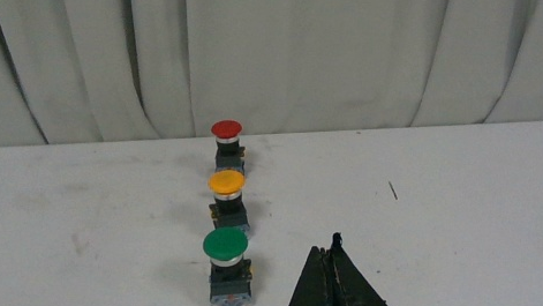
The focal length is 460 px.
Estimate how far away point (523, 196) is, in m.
0.562
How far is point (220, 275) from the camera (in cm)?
40.1
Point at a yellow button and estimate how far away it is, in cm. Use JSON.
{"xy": [225, 181], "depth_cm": 47.3}
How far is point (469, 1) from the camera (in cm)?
59.4
